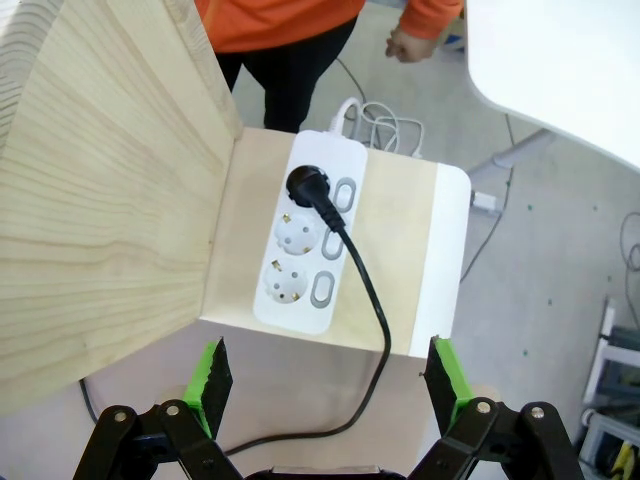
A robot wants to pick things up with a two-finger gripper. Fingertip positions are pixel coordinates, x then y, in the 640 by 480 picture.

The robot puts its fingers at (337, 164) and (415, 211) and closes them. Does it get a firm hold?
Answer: No

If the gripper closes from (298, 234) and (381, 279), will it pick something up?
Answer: Yes

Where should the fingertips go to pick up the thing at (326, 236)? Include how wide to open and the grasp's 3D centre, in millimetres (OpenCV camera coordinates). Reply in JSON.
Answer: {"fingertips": [[288, 250], [359, 240]], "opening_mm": 66, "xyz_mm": [3, -3, 333]}

